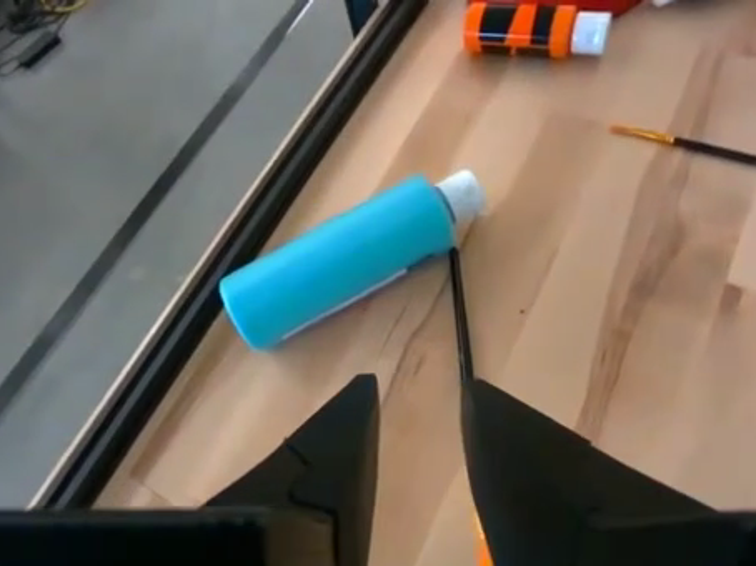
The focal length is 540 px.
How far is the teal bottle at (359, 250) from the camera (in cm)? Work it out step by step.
Real size ≈ 16.1 cm
Endpoints: (232, 321), (478, 185)
Size in the image = √((478 − 232)² + (321 − 185)²) = 281 px
Distance = focal length × real size / size in the image = 540 × 16.1 / 281 = 30.9 cm
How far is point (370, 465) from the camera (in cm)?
8.6
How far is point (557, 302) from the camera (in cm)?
30.6
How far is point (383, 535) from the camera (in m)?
0.272
